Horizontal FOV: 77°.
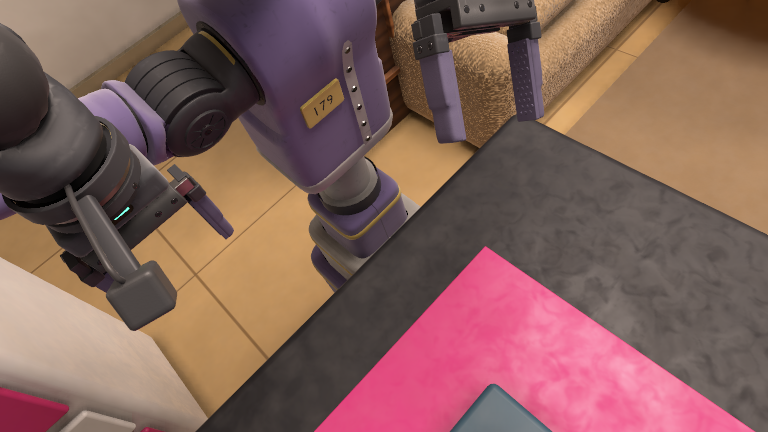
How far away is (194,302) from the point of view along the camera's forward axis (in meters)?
1.747

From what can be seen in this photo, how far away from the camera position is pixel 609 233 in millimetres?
745

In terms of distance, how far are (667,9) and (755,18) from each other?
0.313 meters

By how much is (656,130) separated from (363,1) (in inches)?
59.46

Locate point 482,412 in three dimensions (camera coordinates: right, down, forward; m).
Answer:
(0.121, 0.241, 0.592)

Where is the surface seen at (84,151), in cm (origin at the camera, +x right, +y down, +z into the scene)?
(-15.8, -3.4, 25.5)

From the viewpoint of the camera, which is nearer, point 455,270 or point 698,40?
point 455,270

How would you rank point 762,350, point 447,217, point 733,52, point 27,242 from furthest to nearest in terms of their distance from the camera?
point 27,242 > point 733,52 > point 447,217 > point 762,350

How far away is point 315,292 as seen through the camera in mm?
1666

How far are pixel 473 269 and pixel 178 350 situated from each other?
1.296 m

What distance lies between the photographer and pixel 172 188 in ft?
1.024

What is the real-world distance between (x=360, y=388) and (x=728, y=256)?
56.0cm

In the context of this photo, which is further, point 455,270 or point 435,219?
point 435,219

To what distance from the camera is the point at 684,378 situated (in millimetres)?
619

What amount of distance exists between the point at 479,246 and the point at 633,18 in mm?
1709

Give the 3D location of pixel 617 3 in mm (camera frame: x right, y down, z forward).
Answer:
(859, -782, 1772)

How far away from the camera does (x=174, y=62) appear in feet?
1.656

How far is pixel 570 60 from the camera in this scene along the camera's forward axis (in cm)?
172.0

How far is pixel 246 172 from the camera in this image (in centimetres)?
203.8

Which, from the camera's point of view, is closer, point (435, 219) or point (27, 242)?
point (435, 219)

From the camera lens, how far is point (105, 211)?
0.897 ft

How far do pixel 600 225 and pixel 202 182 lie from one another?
172.5 centimetres

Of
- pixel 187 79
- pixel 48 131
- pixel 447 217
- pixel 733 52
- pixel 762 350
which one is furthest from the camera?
pixel 733 52
